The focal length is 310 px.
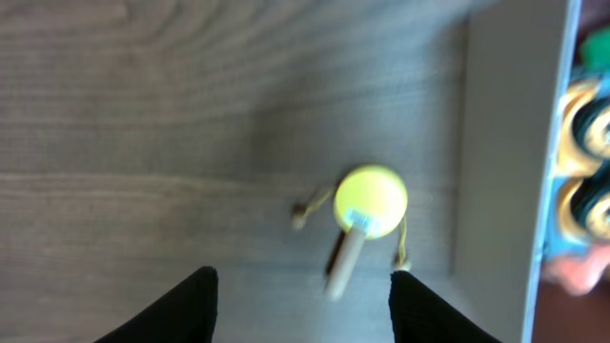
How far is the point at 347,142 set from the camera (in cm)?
21.9

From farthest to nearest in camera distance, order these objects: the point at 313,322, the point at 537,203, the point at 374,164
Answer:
the point at 313,322, the point at 374,164, the point at 537,203

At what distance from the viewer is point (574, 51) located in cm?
18.1

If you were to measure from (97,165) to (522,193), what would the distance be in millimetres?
282

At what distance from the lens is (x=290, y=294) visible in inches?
10.09

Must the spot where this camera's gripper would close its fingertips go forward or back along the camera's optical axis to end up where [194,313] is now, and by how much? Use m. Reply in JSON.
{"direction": "back", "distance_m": 0.019}

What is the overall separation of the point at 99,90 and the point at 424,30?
0.764 ft

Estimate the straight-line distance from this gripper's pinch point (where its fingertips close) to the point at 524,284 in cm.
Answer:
10.5

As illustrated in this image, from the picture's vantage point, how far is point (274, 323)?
0.870 feet

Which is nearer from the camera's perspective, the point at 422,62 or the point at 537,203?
the point at 537,203

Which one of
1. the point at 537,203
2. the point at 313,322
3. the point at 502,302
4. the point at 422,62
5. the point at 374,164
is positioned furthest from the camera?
the point at 313,322

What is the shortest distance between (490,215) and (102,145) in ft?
0.891

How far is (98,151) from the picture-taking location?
240mm

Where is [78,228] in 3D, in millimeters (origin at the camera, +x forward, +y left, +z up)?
(260, 194, -47)

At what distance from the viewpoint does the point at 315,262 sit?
0.246 metres

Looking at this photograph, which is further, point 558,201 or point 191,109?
point 191,109

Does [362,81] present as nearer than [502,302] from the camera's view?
No

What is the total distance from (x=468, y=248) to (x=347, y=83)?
13.4 cm

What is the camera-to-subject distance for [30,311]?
0.289 metres

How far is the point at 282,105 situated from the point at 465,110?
0.122 metres

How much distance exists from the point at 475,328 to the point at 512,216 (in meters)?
0.104

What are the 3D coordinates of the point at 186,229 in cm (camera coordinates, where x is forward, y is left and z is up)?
(25.0, 9.7, -4.6)

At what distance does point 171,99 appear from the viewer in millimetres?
224

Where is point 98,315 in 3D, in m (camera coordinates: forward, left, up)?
(0.283, 0.192, -0.133)

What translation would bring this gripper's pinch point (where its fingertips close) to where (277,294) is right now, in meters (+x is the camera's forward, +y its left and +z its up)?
(0.162, 0.023, -0.068)

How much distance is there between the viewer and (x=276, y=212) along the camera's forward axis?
23.8cm

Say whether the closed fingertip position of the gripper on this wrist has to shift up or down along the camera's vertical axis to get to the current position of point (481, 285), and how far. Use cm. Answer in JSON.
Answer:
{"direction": "down", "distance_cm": 3.2}
